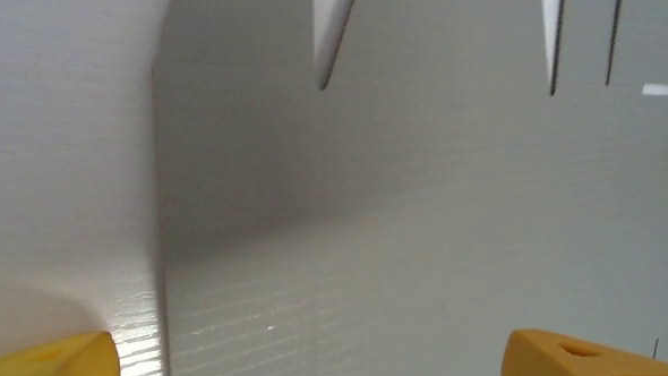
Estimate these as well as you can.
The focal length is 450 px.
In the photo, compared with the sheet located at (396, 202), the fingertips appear lower.
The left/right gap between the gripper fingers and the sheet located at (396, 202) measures 1 in right.
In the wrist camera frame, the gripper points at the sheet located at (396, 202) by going up.
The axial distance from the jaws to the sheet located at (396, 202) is 2 in.
